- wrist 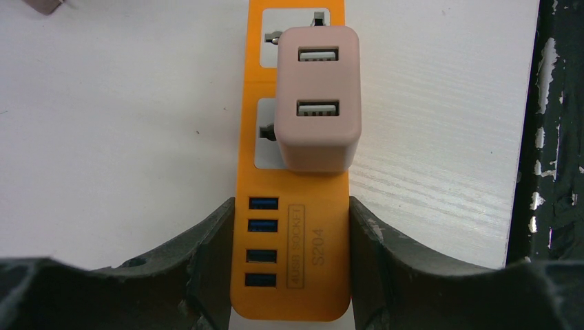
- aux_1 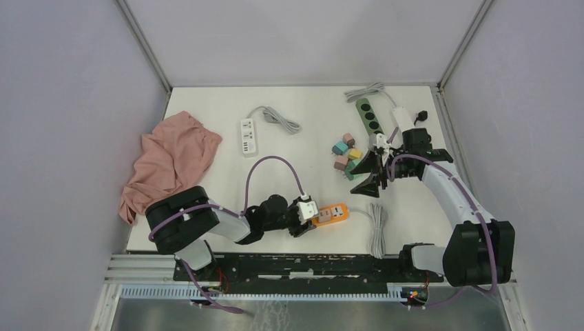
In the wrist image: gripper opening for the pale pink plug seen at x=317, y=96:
2.5cm
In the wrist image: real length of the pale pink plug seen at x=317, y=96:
4.8cm
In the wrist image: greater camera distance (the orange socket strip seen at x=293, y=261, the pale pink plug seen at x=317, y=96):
The orange socket strip
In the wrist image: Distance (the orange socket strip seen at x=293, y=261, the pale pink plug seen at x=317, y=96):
6.8cm
